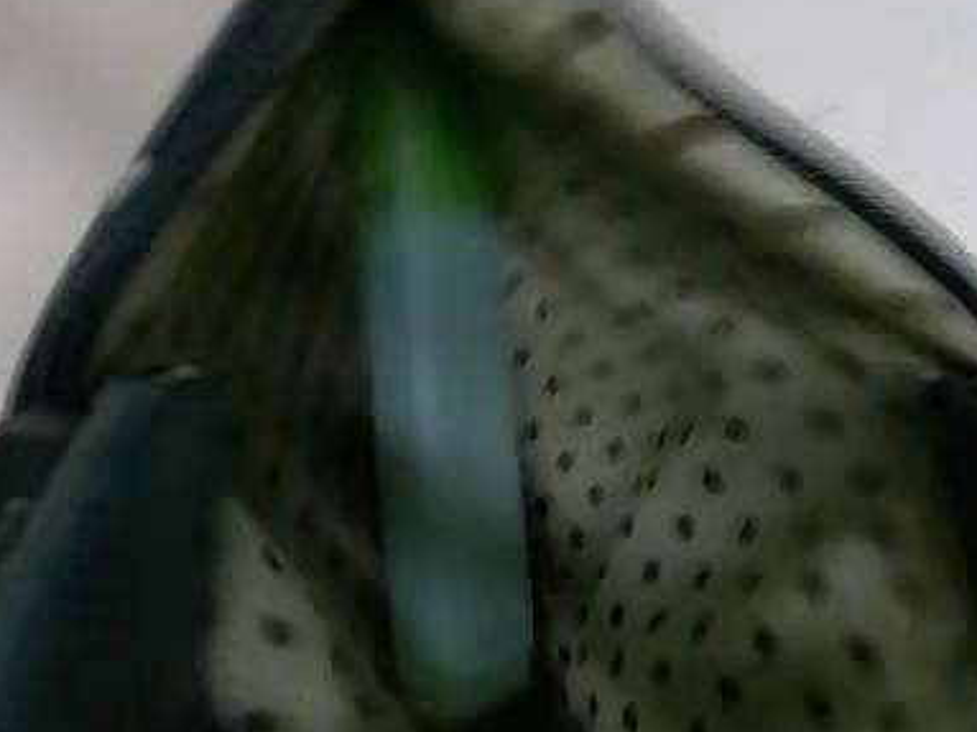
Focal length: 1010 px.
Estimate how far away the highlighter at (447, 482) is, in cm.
13.6
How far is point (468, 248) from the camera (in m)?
0.14
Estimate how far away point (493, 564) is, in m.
0.14
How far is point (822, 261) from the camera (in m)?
0.10
